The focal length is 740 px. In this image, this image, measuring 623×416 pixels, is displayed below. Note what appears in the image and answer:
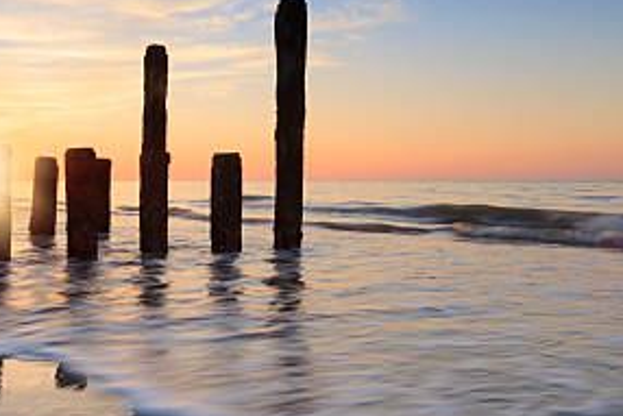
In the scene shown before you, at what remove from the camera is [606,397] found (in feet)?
13.4

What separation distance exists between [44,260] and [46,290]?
330 centimetres

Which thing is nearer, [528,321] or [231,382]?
[231,382]

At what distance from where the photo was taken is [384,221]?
77.7ft

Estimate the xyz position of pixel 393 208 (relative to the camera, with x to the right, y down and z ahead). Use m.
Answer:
(3.36, 0.05, 31.50)

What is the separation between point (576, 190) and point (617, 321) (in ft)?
163

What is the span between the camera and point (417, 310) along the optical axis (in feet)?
23.1

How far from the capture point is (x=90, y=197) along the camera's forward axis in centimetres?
1044

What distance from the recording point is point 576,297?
8.15 metres

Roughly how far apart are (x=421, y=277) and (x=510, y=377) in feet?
17.1

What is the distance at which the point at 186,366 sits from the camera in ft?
15.1

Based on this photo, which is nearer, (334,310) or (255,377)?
(255,377)

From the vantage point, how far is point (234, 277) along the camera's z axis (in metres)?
9.25

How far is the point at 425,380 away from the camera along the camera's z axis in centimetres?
439

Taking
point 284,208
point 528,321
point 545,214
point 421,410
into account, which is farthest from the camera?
point 545,214

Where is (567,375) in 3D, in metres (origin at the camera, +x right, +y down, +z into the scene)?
(1.54, 1.02, 4.56)

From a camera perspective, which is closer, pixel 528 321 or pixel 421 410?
pixel 421 410

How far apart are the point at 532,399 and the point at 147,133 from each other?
895cm

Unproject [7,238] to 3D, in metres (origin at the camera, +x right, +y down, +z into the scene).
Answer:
(-4.44, 0.45, 10.43)

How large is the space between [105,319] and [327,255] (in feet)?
21.6

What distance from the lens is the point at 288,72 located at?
38.7ft

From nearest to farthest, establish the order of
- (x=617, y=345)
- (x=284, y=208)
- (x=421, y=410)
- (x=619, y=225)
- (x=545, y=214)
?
(x=421, y=410) < (x=617, y=345) < (x=284, y=208) < (x=619, y=225) < (x=545, y=214)

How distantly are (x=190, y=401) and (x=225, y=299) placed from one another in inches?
144
